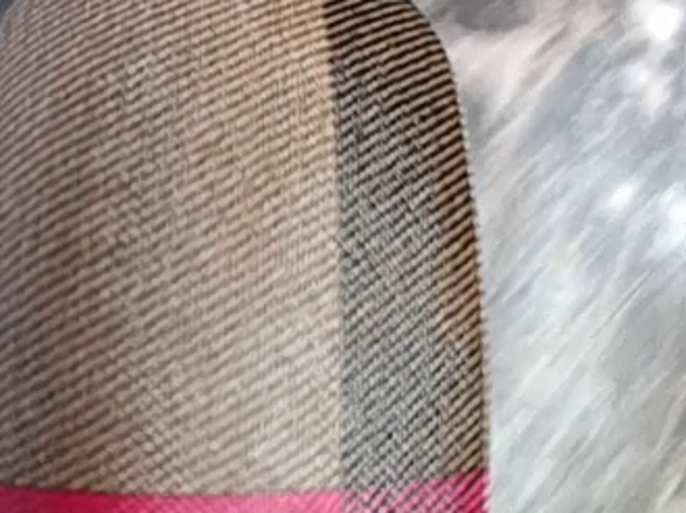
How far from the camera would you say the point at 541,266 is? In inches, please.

around 4.3 inches

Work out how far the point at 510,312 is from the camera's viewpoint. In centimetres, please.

around 10.9 centimetres

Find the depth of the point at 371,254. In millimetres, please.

around 70 millimetres

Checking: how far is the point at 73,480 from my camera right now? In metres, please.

around 0.059 metres

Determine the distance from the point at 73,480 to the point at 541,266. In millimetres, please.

around 77 millimetres

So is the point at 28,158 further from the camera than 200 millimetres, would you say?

no

